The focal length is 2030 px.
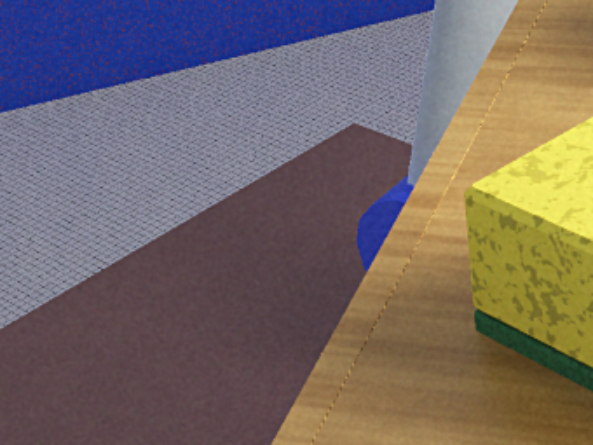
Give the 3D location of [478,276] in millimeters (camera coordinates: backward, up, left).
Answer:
(-483, -13, -43)

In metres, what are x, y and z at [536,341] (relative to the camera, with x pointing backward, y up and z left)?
(-0.478, -0.028, -0.056)

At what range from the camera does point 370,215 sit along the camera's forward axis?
1.12m

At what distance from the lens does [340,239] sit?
1.37 metres

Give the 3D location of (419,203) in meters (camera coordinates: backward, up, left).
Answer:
(-0.548, 0.005, -0.033)

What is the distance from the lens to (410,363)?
48.6 centimetres

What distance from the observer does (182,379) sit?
1251 millimetres

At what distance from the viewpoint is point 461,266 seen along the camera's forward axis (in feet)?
1.71

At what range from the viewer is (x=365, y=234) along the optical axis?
1131 mm

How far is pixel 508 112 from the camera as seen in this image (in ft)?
1.92

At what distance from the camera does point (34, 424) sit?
1227 mm

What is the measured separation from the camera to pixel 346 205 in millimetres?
1408
